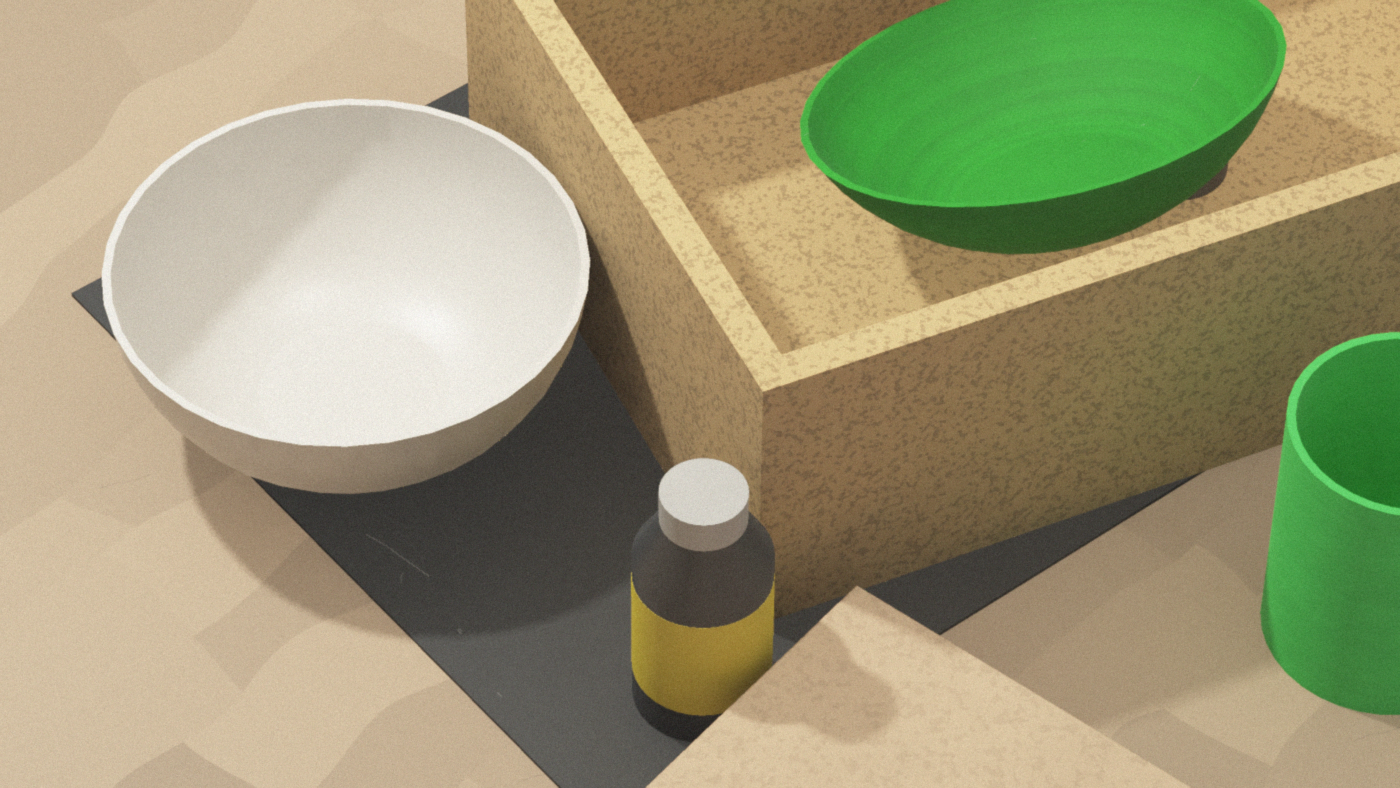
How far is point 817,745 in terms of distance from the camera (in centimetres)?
169.8

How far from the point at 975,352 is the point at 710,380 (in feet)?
0.303

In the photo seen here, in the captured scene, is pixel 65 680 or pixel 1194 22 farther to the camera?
pixel 1194 22

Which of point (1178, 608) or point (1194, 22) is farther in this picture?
point (1194, 22)

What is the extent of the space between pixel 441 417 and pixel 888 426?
0.191m

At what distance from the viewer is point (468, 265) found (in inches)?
73.60

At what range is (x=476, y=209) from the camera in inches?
73.46

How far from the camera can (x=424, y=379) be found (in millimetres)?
1853

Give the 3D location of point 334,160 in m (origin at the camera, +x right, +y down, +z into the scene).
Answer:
(-0.135, -0.086, 1.872)

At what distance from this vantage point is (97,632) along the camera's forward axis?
1.776m

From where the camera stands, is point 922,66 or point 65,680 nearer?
point 65,680

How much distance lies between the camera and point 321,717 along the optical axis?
1.750m

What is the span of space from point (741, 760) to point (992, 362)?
164mm

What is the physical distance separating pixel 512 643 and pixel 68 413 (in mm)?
198

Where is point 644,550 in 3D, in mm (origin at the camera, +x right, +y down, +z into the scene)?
(-19, 52, 1698)

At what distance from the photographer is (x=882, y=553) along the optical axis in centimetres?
178.1

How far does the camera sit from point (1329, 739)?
174.7 cm

